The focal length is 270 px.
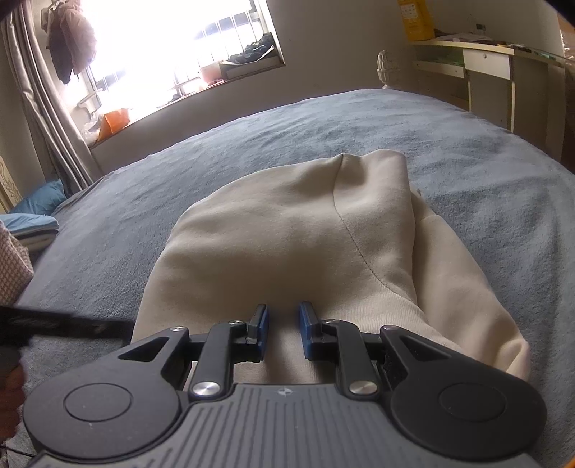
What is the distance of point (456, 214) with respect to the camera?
0.699 feet

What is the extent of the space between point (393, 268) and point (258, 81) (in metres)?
1.49

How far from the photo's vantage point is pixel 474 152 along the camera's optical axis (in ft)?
0.97

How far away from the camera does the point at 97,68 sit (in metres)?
1.52

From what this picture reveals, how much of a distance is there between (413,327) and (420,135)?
0.38 metres

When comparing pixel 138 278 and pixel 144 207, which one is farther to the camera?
pixel 144 207

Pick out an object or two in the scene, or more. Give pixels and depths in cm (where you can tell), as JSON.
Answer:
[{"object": "grey bed", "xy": [485, 173], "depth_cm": 25.1}, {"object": "desk", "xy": [485, 58]}]

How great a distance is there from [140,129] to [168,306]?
1659 mm

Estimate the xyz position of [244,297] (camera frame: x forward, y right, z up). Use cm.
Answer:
(14.5, -2.3, -2.7)

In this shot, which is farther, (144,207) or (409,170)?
(144,207)

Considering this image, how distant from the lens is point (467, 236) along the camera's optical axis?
18.9 centimetres

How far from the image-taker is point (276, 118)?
24.87 inches

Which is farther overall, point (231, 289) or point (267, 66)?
point (267, 66)

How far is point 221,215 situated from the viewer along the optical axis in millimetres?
184

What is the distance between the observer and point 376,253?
0.14 m

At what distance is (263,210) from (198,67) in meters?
2.17

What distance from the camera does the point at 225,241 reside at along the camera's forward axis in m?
0.18

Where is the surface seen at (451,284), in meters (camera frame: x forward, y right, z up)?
(0.126, 0.091, -0.020)
